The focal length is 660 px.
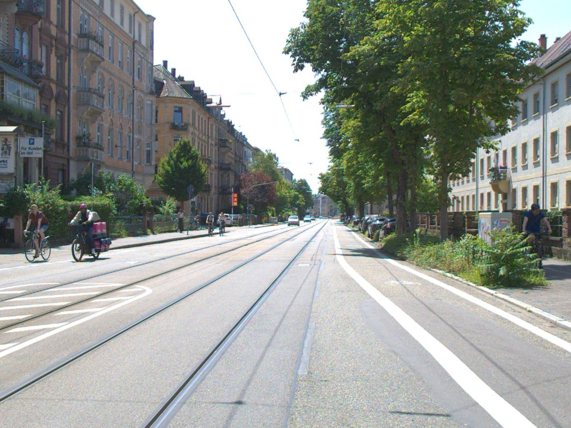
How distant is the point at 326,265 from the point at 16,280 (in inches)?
341

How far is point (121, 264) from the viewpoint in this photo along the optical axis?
19.2 metres

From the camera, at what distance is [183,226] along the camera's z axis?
51.1 metres

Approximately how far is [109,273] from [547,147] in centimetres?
3396

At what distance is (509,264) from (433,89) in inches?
341

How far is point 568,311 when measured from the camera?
34.3 ft

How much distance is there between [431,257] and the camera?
65.6 feet

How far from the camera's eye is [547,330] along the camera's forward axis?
911 centimetres

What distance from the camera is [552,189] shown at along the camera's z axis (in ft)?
137

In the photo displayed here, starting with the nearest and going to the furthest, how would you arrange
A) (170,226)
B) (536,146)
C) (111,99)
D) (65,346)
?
1. (65,346)
2. (536,146)
3. (170,226)
4. (111,99)

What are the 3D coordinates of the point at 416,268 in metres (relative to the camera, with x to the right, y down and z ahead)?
(3.60, 1.43, 18.29)

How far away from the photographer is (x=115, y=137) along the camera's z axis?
5576 cm

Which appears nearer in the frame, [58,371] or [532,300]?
[58,371]

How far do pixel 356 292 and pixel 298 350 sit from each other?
571cm

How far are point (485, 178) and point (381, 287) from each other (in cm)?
4870

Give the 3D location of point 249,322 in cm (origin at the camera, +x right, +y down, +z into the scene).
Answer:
(-51, 145, 920)

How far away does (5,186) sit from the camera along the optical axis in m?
26.3

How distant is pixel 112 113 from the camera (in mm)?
54986

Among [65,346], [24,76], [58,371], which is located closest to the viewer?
[58,371]

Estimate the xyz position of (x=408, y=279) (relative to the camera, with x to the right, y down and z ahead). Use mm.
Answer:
(2842, 1441, 15324)

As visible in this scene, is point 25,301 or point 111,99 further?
point 111,99

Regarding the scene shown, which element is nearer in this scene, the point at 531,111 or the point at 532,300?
the point at 532,300

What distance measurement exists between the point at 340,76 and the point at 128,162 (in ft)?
98.8
